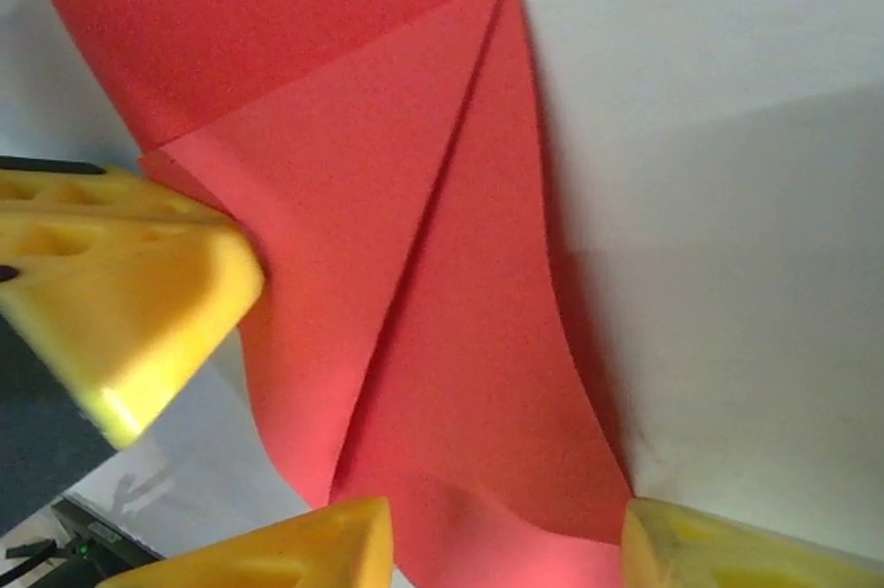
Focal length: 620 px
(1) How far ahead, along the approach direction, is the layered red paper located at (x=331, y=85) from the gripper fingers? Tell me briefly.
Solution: About 2.4 cm.
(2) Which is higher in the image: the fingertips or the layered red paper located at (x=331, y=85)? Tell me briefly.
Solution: The layered red paper located at (x=331, y=85) is higher in the image.
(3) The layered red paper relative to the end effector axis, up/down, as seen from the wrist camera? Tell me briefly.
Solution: Approximately 6.1 cm up.
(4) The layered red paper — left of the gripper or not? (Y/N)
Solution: Y.
